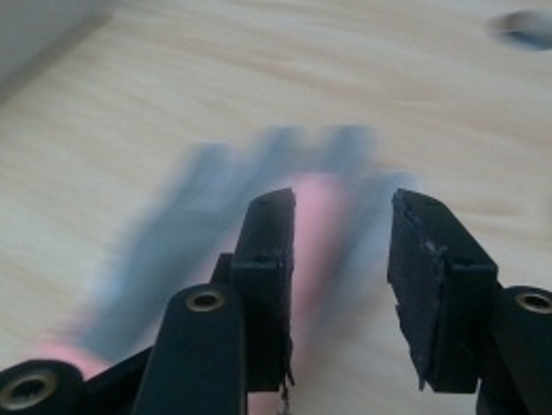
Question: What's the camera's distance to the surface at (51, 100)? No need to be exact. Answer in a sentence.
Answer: Relative to the camera, the surface at (51, 100) sits at a depth of 311 millimeters.

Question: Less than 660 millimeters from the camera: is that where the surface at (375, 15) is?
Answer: Yes

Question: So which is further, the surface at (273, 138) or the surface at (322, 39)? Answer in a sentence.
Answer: Out of the surface at (273, 138) and the surface at (322, 39), the one further from the camera is the surface at (322, 39).

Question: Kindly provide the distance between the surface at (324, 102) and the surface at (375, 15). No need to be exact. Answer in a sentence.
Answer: The segment joining the surface at (324, 102) and the surface at (375, 15) has a length of 105 millimeters.

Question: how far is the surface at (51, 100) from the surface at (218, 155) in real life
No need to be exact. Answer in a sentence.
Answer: A straight line from the surface at (218, 155) to the surface at (51, 100) would be 130 millimeters long.

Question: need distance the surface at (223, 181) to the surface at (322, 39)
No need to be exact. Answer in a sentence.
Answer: The segment joining the surface at (223, 181) and the surface at (322, 39) has a length of 145 millimeters.

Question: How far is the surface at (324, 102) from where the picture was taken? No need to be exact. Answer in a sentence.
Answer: From the lens, the surface at (324, 102) is about 287 millimeters away.

